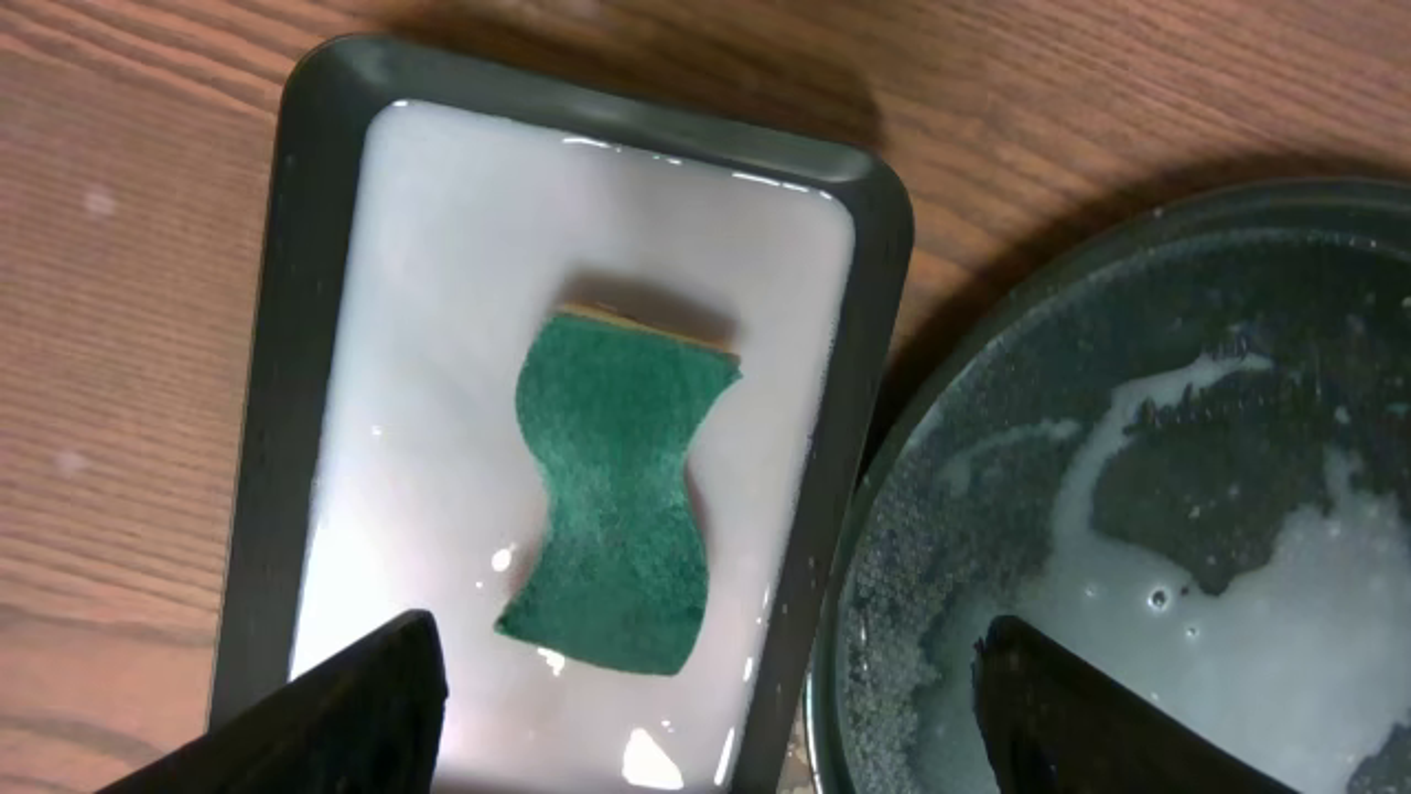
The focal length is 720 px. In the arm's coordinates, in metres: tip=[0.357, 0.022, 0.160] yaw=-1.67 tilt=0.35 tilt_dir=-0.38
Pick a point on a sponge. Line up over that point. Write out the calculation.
Sponge: pixel (620, 389)
Where the gripper would land: (666, 449)
Error right in the picture ≈ -0.014 m
Error up in the picture ≈ 0.021 m
Picture right, in the arm's axes = (cos(yaw), sin(yaw)) = (cos(-1.67), sin(-1.67)) = (-0.099, -0.995)
Picture up, in the arm's axes = (-sin(yaw), cos(yaw)) = (0.995, -0.099)
Move = error right × picture right + error up × picture up = -0.014 × (-0.099, -0.995) + 0.021 × (0.995, -0.099) = (0.022, 0.012) m
Target = tip + move = (0.357, 0.022) + (0.022, 0.012) = (0.379, 0.034) m
Distance to move = √(0.022² + 0.012²) = 0.025 m
Lined up to begin with (within 0.02 m)? 0.025 ≥ 0.02, so no
